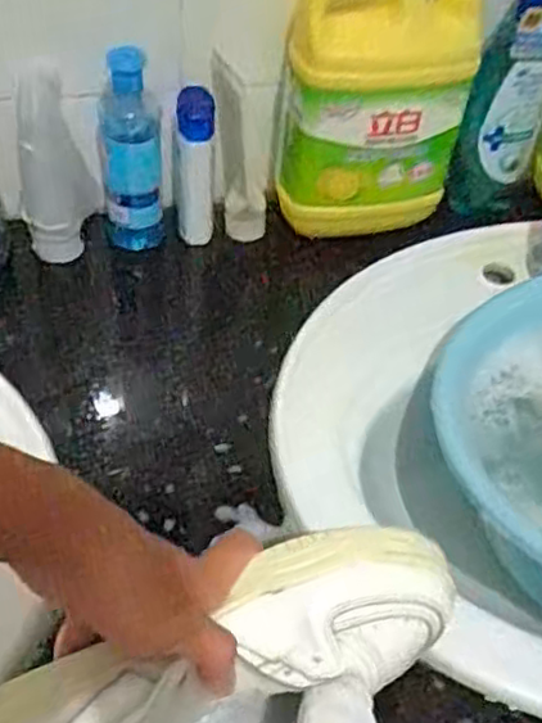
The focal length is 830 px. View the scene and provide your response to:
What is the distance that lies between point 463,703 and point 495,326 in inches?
11.62

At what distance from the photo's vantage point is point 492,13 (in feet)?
2.159

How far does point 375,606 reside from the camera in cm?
41.0

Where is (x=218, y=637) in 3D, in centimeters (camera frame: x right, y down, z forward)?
(-2.4, 13.0, 38.2)

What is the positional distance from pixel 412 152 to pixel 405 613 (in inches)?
15.64

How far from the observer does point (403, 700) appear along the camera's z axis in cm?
47.2

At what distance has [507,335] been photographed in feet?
2.142

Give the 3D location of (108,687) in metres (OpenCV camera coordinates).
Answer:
(-0.076, 0.154, 0.382)

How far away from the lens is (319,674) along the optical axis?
392mm

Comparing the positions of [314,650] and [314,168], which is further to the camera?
[314,168]

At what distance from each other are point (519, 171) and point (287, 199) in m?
0.222

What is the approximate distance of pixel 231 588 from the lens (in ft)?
1.354

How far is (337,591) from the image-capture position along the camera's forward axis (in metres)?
0.410

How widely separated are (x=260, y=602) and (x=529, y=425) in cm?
28.4

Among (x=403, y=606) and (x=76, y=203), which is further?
(x=76, y=203)

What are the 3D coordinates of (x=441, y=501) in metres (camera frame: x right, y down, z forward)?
(0.130, 0.107, 0.629)

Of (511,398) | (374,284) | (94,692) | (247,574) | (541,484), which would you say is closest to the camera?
(94,692)

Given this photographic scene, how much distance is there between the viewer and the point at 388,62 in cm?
62.9

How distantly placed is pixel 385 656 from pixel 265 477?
185mm

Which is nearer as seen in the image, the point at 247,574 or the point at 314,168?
the point at 247,574

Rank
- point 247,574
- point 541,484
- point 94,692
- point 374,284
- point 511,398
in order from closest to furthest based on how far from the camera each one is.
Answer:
point 94,692
point 247,574
point 541,484
point 511,398
point 374,284

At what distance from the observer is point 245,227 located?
0.725 meters

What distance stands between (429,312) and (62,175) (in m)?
0.311
